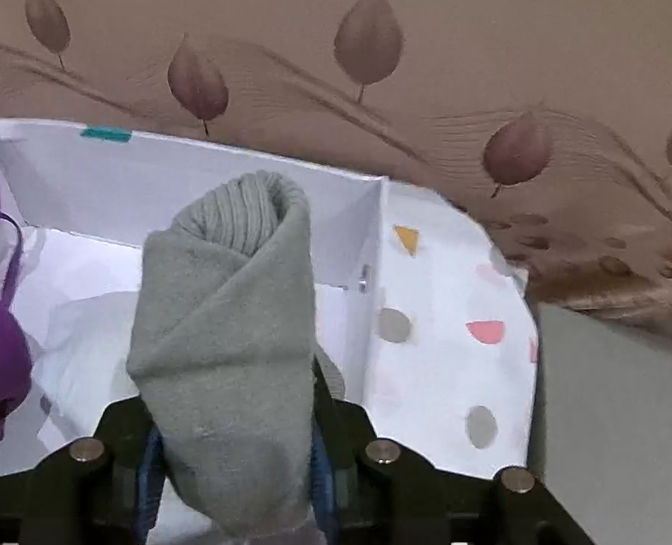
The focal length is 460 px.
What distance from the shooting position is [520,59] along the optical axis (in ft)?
0.96

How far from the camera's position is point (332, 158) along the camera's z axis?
433 mm

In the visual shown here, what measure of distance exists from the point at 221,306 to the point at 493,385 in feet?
0.96

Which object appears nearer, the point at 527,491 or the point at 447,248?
the point at 527,491

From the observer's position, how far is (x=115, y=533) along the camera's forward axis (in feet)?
0.21

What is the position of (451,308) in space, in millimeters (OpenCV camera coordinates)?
(94, 29, 361)

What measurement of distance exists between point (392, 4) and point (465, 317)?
244 millimetres

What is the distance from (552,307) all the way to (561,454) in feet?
0.50

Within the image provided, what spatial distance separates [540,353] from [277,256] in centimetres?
38.2

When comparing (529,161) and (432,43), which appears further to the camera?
(529,161)

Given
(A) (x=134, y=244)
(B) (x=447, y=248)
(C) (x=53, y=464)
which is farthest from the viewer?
(B) (x=447, y=248)

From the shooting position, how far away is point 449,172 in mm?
414

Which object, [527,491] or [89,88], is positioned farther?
[89,88]

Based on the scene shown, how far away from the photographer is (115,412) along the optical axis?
0.09 meters

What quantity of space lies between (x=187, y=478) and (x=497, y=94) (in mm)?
339

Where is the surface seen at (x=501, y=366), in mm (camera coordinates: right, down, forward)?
(134, 74, 341)

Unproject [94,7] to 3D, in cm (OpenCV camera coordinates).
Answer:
(-19.6, -22.9, 30.0)

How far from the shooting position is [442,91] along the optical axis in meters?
0.34

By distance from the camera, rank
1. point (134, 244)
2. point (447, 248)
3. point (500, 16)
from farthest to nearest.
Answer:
point (447, 248) > point (134, 244) > point (500, 16)

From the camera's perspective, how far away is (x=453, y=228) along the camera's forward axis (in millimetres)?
412

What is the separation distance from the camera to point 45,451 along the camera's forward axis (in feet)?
0.75

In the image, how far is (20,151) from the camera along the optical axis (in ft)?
0.88

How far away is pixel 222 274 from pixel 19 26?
424 millimetres
